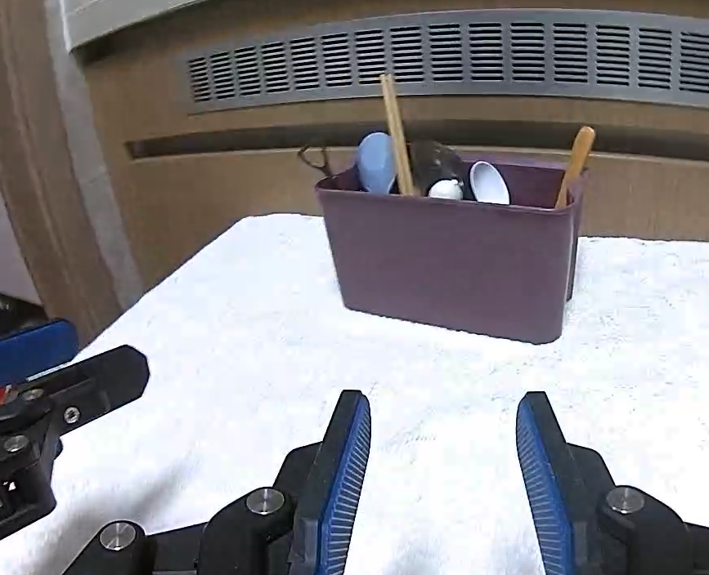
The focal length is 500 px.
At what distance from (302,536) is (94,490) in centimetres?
27.1

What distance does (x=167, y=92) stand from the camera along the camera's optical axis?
0.575 metres

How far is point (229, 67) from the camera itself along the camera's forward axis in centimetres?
51.9

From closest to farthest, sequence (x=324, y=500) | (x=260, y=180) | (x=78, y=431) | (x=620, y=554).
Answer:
(x=620, y=554)
(x=324, y=500)
(x=78, y=431)
(x=260, y=180)

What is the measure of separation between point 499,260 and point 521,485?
0.143 metres

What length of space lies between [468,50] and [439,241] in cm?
20.2

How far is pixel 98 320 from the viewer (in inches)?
27.81

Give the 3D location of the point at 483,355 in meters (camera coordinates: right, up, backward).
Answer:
(0.088, -0.047, -0.335)

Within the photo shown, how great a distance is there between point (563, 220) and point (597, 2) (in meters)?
0.219

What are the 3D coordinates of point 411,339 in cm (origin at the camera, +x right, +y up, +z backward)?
(4.1, -3.8, -36.2)

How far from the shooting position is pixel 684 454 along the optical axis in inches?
8.81

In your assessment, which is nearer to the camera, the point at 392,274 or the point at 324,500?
the point at 324,500

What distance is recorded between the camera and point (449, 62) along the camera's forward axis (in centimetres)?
42.0

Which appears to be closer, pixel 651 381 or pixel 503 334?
pixel 651 381

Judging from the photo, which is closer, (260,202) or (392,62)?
(392,62)

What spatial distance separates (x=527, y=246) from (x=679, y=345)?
5.35 inches

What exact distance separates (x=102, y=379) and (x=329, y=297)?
292mm

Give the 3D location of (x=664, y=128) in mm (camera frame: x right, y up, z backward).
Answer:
(265, 140, -361)

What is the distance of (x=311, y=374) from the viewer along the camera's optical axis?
1.137 ft

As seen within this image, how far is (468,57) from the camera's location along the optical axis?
1.344 feet

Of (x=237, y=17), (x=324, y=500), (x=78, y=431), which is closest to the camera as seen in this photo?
(x=324, y=500)

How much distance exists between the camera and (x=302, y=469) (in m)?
0.096

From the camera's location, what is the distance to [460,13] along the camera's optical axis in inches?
15.41
